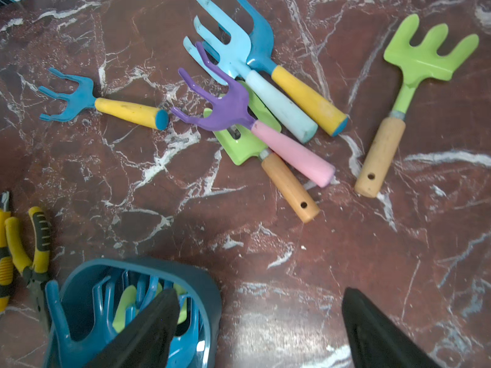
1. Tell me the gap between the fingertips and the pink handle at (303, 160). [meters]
Around 0.155 m to the pink handle at (303, 160).
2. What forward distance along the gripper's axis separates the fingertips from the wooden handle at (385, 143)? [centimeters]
About 14.6 cm along the axis.
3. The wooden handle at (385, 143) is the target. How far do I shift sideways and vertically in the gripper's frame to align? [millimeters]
It's 129 mm right and 25 mm up in the gripper's frame.
